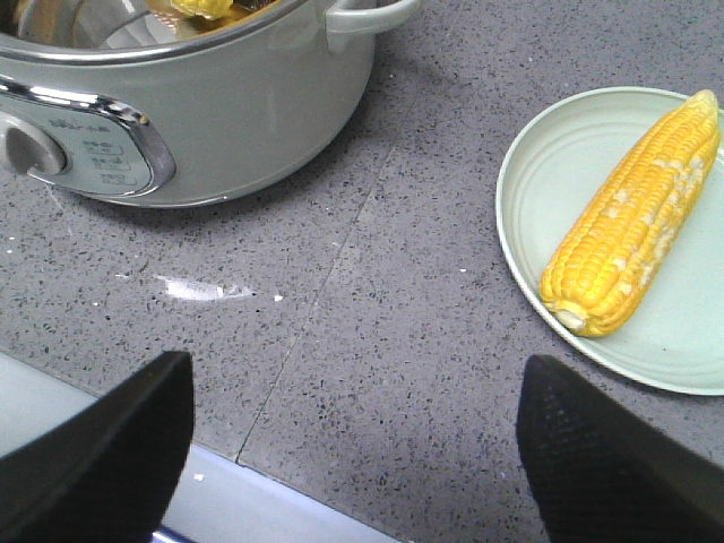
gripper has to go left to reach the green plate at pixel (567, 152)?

no

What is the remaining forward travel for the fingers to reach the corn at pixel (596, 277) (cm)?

15.7

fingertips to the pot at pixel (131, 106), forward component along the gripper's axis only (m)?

0.150

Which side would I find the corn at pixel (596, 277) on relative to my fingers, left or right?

right

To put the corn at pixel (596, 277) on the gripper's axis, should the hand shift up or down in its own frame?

down

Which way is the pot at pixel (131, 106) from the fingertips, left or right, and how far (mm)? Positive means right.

-101

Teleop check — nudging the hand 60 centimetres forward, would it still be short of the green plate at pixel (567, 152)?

no

